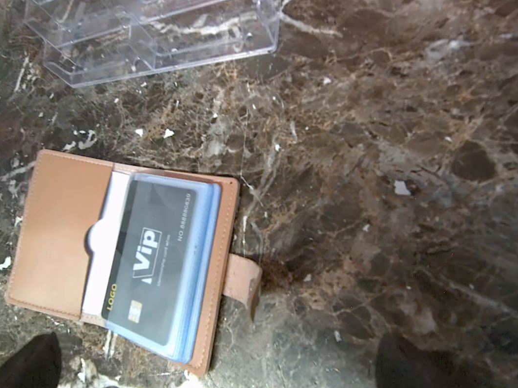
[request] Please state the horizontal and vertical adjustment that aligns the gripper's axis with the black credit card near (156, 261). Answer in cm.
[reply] Left: 3.8 cm, down: 5.7 cm
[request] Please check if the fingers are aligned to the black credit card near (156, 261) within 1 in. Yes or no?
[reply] No
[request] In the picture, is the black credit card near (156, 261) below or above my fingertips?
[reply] Above
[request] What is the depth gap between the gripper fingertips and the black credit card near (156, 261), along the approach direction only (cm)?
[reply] 9.6 cm
